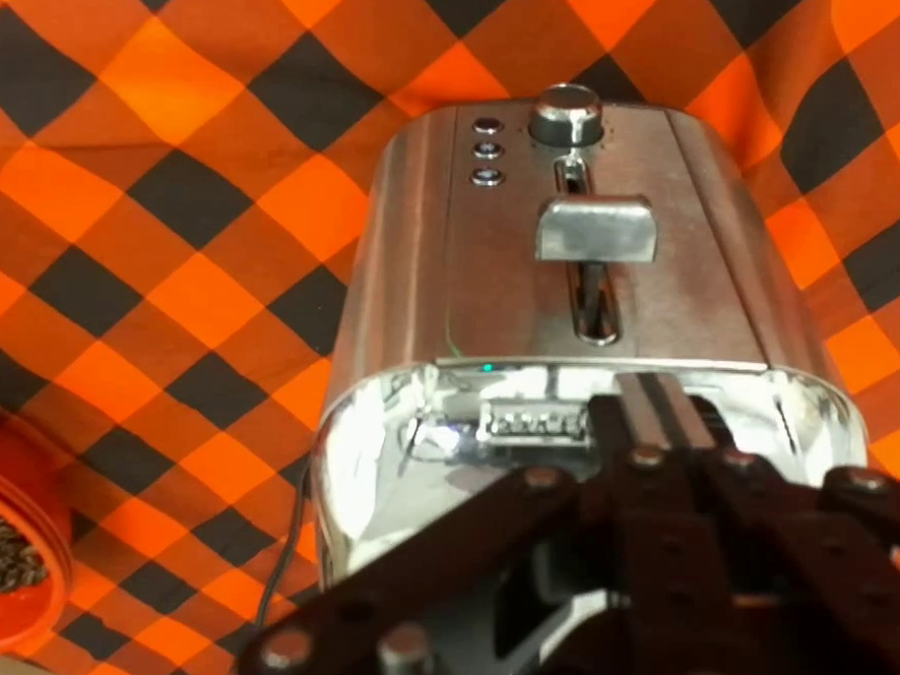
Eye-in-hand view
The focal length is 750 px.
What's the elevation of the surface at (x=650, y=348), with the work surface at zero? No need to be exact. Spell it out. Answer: sixteen centimetres
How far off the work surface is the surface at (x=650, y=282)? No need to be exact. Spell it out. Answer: thirteen centimetres
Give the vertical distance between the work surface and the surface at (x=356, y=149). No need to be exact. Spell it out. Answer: zero centimetres
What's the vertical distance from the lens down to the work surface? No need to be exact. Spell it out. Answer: thirty-one centimetres
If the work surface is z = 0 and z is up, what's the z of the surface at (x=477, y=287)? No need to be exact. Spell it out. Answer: fourteen centimetres
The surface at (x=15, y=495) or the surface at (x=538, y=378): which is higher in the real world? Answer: the surface at (x=538, y=378)
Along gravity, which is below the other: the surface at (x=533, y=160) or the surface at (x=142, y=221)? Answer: the surface at (x=142, y=221)
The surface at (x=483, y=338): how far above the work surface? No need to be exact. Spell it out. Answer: sixteen centimetres
